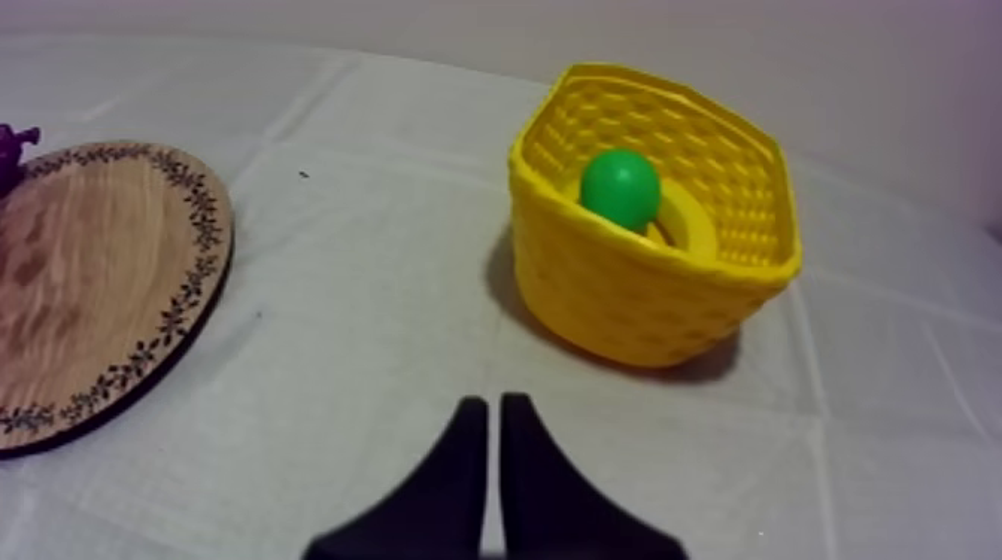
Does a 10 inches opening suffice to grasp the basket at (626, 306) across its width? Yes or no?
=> yes
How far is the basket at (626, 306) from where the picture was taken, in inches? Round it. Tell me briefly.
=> That's 12 inches.
